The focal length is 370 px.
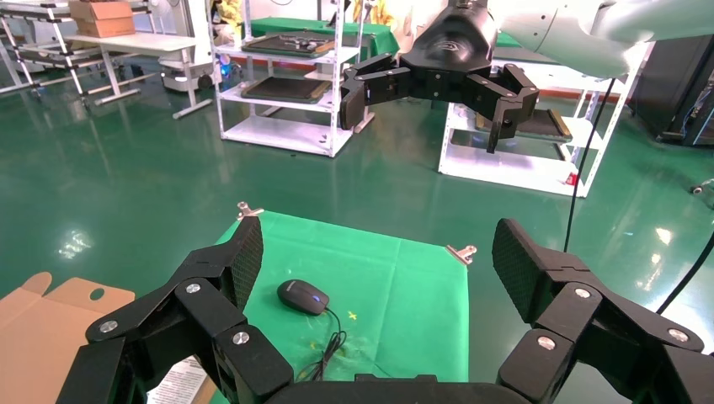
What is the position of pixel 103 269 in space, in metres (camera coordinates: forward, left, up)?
(1.681, 1.179, -0.293)

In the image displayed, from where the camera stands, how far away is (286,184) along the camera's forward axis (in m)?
2.32

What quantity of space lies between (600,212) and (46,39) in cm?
481.3

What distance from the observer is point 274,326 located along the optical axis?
26.86 inches

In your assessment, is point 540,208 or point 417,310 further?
point 540,208

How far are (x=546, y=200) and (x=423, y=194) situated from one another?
0.77 m

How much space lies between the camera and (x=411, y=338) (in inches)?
26.55

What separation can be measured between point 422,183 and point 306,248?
1652 mm

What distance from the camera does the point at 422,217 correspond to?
2.09 m

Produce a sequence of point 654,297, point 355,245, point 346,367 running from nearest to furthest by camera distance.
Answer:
point 346,367, point 355,245, point 654,297

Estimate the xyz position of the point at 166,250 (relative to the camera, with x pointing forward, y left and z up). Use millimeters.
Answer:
(1795, 943, -216)

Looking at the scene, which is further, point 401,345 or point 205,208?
point 205,208

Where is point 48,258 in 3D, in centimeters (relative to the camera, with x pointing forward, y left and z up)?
(172.2, 146.9, -24.9)

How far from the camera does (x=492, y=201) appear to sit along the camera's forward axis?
2243 mm

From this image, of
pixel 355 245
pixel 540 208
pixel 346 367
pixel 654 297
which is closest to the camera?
pixel 346 367

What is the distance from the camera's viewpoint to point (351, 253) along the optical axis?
2.812ft

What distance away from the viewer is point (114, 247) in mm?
1805

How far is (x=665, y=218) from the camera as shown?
2090 millimetres

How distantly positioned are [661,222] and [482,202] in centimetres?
98.1

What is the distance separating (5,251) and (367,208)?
71.21 inches

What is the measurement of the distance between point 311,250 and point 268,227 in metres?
0.14

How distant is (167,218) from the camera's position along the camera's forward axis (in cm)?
199.9

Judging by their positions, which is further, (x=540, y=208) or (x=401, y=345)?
(x=540, y=208)
